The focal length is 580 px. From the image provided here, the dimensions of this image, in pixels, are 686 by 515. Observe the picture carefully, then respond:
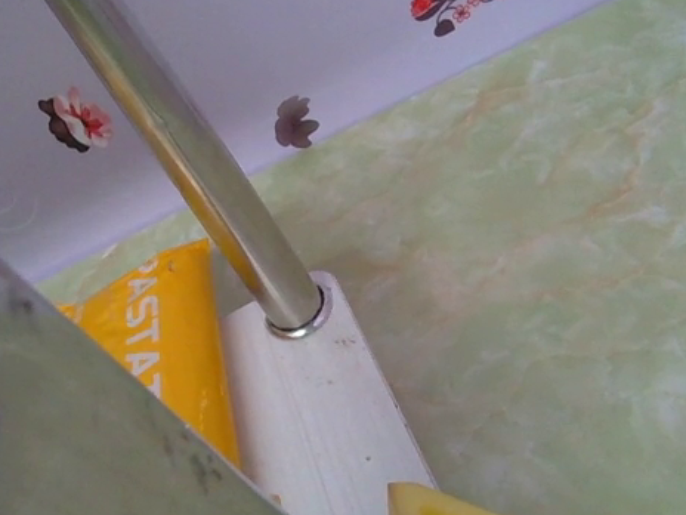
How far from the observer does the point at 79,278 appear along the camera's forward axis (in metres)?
0.421

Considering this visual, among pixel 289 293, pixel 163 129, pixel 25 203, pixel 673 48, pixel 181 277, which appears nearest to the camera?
pixel 163 129

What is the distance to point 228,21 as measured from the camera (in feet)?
1.176

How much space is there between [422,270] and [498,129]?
11.6cm

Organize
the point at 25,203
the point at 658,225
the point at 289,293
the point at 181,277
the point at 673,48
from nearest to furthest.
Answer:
the point at 289,293
the point at 181,277
the point at 658,225
the point at 673,48
the point at 25,203

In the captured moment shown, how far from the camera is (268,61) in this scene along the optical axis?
38.3 cm

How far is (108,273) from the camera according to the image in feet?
1.357

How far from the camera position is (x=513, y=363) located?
0.903 feet

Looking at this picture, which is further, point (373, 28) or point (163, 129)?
point (373, 28)

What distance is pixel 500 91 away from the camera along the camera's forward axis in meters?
0.399

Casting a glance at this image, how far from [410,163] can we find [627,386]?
194 mm

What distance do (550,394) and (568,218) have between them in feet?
0.343

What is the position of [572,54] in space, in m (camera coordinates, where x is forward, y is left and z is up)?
(0.398, -0.156, 0.138)

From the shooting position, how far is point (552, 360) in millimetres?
270

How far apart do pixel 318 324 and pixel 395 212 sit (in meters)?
0.137

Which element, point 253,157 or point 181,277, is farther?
point 253,157

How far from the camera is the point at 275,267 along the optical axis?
0.754 feet

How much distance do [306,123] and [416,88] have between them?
0.084 m

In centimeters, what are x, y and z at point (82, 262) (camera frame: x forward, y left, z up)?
(43.3, 19.9, -0.4)

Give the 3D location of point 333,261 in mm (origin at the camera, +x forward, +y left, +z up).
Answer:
(353, 6, -2)

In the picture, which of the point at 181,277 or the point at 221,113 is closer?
the point at 181,277

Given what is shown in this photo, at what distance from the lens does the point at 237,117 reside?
0.403 meters

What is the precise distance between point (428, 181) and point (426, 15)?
0.382 ft
